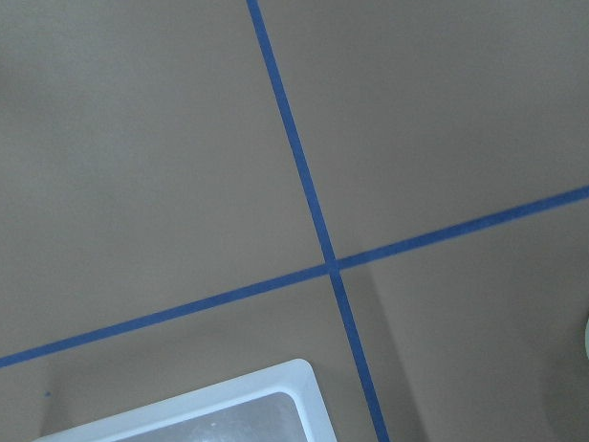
From this vantage point, how far off is point (210, 136)?
42.3 cm.

From this vantage point, how far off is point (445, 305)?
38.5 cm.

From this vantage point, how far off is point (318, 215)?
40.4 cm.

From this vantage point, how far off is point (353, 183)?
39.9 cm.

From this vantage point, how far off is point (285, 411)?
40.7 cm.

